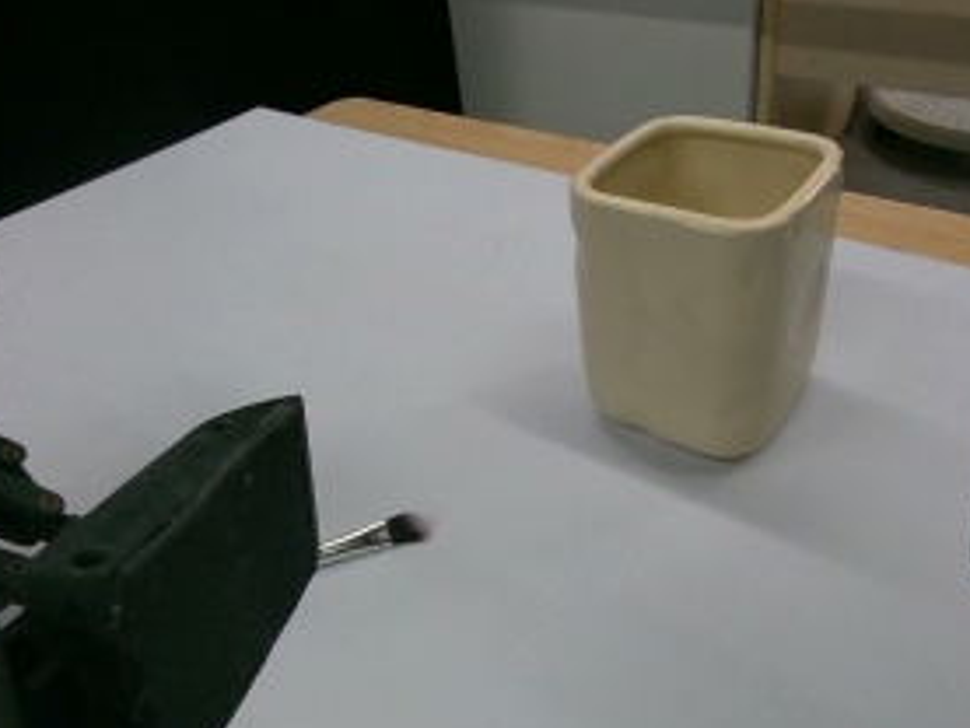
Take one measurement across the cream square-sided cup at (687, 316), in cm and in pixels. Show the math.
Actual size ≈ 12.9 cm
Opposite edges: (669, 443), (715, 121)
Size in pixels = √((715 − 669)² + (443 − 121)²) = 325 px
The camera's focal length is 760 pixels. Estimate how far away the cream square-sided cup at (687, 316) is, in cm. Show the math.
Depth = focal length × actual size ÷ size in pixels = 760 × 12.9 ÷ 325 = 30.2 cm
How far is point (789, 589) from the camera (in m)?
0.258
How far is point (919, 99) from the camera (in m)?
1.810
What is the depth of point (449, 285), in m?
0.424
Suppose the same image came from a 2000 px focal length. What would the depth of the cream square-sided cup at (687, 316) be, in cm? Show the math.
Depth = focal length × actual size ÷ size in pixels = 2000 × 12.9 ÷ 325 = 79.4 cm
